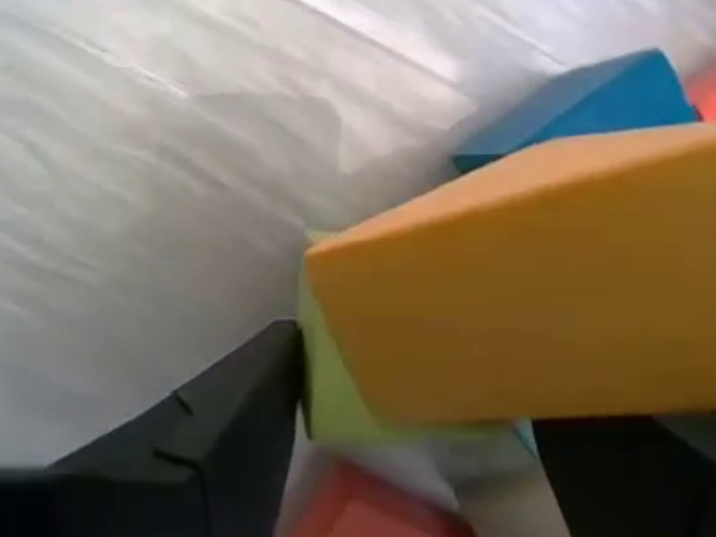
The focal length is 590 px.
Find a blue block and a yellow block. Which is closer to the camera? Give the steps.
Blue block: pixel (619, 95), depth ≈ 10.0 cm
Yellow block: pixel (599, 283), depth ≈ 6.5 cm
Comparison: 6.5 < 10.0
Closer: yellow block
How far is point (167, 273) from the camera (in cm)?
12.2
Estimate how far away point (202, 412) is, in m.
0.07
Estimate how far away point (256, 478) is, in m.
0.07
